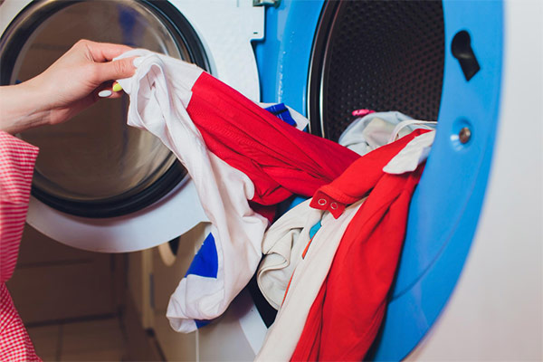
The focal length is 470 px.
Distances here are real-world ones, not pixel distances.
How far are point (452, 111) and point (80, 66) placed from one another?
454 mm

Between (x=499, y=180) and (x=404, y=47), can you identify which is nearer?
(x=499, y=180)

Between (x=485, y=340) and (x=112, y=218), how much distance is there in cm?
61

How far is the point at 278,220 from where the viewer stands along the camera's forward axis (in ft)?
2.16

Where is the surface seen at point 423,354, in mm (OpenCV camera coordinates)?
(136, 155, 418)

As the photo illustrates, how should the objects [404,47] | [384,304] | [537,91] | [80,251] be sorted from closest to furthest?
1. [537,91]
2. [384,304]
3. [404,47]
4. [80,251]

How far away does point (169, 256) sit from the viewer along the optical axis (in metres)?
1.15

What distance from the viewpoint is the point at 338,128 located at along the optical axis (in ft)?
2.76

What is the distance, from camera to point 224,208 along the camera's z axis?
631 mm

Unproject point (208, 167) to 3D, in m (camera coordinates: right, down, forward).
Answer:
(-0.08, -0.02, 0.60)

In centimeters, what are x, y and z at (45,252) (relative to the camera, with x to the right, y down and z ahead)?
(-89, 28, 184)

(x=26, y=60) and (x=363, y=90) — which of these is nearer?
(x=26, y=60)

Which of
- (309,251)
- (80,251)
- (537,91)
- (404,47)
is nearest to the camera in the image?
(537,91)

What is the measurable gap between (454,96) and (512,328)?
0.62 feet

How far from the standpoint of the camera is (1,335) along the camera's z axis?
51 cm

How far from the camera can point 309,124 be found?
0.79 m

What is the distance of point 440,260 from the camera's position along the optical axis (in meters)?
0.40

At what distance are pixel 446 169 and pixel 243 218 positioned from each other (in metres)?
0.31

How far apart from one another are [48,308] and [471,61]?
1.94 metres

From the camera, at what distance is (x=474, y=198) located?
357mm

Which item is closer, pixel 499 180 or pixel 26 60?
pixel 499 180

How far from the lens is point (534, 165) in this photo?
328 mm

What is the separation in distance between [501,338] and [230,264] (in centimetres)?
34
